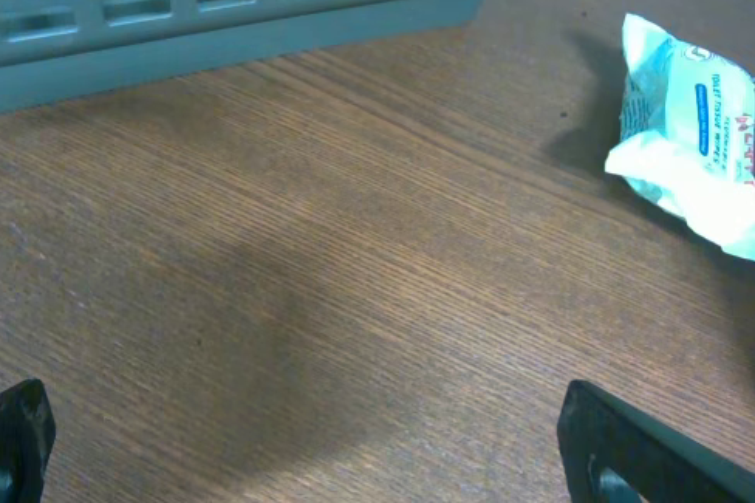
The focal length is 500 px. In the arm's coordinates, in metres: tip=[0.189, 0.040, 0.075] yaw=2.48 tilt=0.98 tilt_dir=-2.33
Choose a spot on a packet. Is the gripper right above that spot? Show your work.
Packet: pixel (692, 132)
Spot straight below the gripper: (269, 459)
Gap right in the picture: about 0.179 m
Gap up in the picture: about 0.133 m
Picture right, in the arm's axes = (cos(yaw), sin(yaw)) = (cos(2.48), sin(2.48)) = (-0.789, 0.614)
Picture up, in the arm's axes = (-sin(yaw), cos(yaw)) = (-0.614, -0.789)
Move = gap right * picture right + gap up * picture up = 0.179 * (-0.789, 0.614) + 0.133 * (-0.614, -0.789) = (-0.223, 0.005) m
New position = tip + move = (0.189, 0.040) + (-0.223, 0.005) = (-0.034, 0.045) m
Length of the move = sqrt((-0.223)^2 + 0.005^2) = 0.223 m
Lined up (within 0.02 m)? 0.223 >= 0.02, so no
